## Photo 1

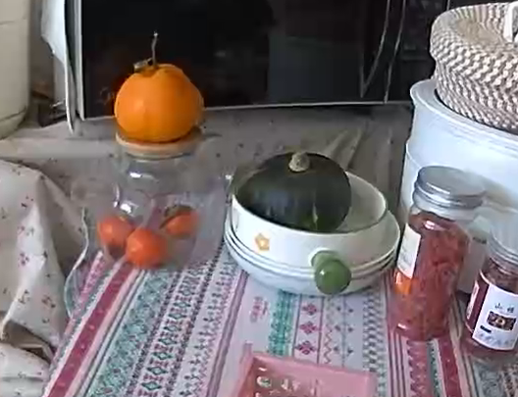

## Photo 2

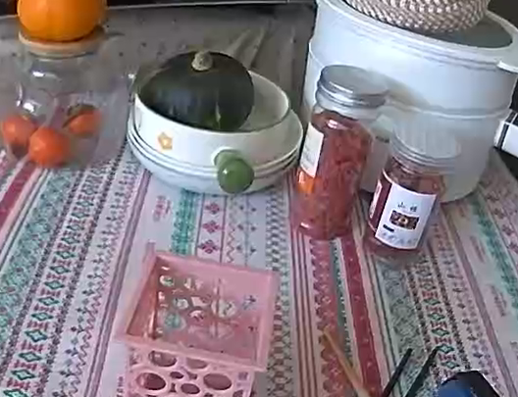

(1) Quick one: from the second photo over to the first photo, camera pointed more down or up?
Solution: Up.
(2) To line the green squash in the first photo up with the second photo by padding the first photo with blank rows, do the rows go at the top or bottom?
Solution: Bottom.
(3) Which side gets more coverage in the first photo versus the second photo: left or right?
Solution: Left.
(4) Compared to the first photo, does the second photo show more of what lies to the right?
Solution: Yes.
